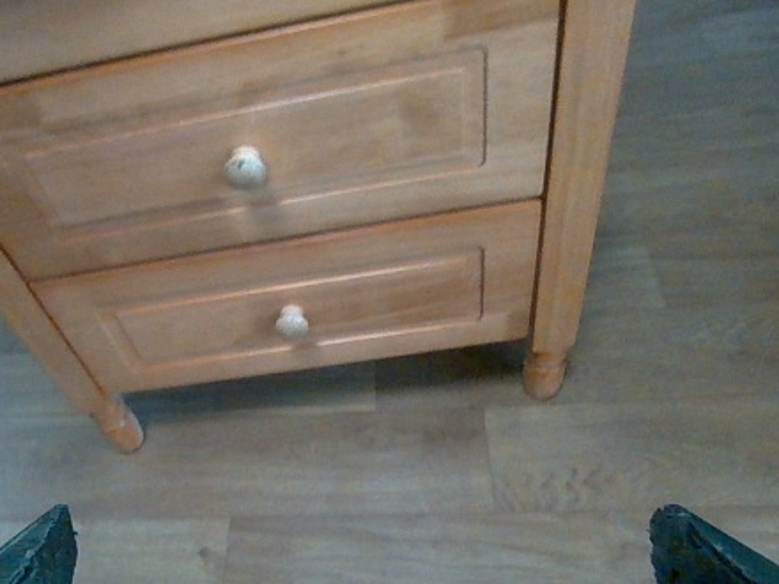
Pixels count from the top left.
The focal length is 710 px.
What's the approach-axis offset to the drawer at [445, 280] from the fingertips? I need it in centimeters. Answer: About 41.1 cm, forward only.
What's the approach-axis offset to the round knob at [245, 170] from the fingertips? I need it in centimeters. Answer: About 34.7 cm, forward only.
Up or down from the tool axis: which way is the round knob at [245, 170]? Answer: Shift down.
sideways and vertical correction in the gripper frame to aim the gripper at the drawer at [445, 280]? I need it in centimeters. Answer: Go 10.5 cm right and 13.9 cm down.
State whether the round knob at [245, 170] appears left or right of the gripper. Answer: I'd say left.
